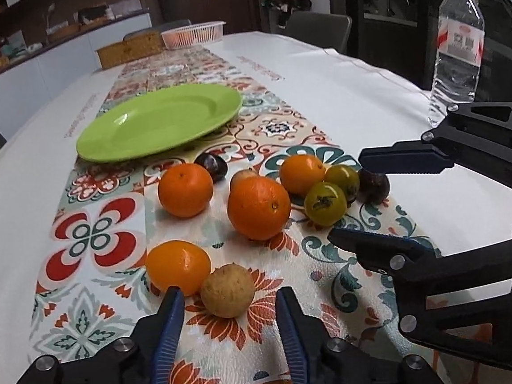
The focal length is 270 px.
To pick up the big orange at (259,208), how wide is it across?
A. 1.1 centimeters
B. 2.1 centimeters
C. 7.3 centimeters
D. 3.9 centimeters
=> D.
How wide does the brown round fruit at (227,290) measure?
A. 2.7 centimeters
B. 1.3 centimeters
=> A.
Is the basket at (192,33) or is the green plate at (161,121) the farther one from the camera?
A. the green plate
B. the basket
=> B.
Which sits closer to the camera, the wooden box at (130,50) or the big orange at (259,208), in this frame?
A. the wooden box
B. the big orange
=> B.
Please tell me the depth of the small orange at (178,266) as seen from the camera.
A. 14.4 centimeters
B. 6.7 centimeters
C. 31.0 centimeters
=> A.
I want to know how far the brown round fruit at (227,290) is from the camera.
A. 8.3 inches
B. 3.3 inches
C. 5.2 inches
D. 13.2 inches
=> C.
